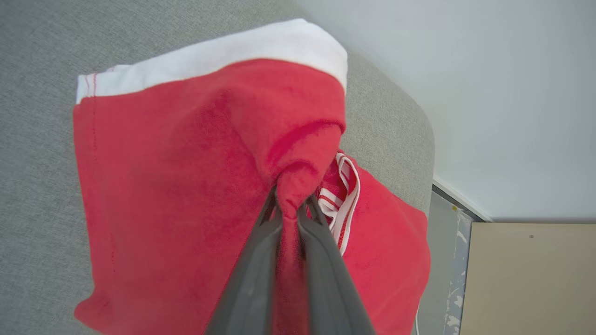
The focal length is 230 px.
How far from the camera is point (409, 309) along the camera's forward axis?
0.268m

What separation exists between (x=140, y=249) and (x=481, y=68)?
569mm

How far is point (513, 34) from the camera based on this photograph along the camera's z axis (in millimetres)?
342

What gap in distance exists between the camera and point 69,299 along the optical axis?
14.8 centimetres

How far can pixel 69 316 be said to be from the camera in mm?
148

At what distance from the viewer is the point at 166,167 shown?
0.471 feet

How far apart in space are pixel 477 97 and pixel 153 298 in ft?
2.005

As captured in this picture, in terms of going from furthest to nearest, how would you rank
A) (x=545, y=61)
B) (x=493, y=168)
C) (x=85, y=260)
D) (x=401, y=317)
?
(x=493, y=168) → (x=545, y=61) → (x=401, y=317) → (x=85, y=260)

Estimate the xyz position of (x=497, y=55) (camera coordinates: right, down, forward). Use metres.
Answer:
(0.341, -0.224, 0.378)

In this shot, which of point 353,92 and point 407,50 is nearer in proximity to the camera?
point 353,92

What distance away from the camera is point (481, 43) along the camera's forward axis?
1.217 feet

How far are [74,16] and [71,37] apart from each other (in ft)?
0.062

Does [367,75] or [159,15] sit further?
[367,75]

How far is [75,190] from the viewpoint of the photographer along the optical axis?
153 millimetres

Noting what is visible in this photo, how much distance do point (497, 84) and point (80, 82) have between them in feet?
1.996

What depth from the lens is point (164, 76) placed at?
0.538 feet

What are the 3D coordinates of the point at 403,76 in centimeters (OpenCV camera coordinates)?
(21.7, -22.6, 46.8)
